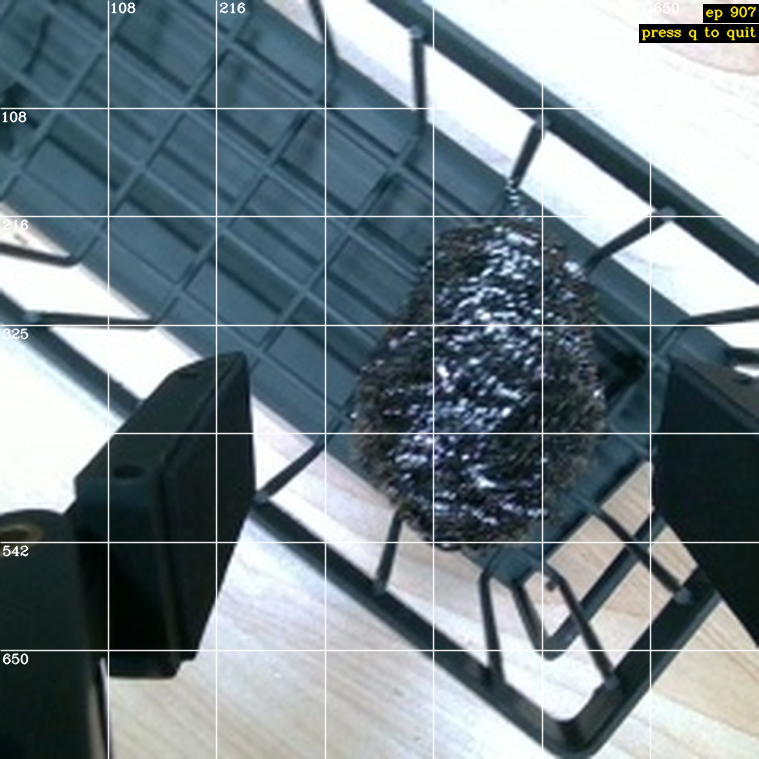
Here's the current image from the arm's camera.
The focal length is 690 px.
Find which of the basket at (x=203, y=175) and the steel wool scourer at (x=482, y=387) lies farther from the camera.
basket
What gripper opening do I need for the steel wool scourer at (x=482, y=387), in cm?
5.8
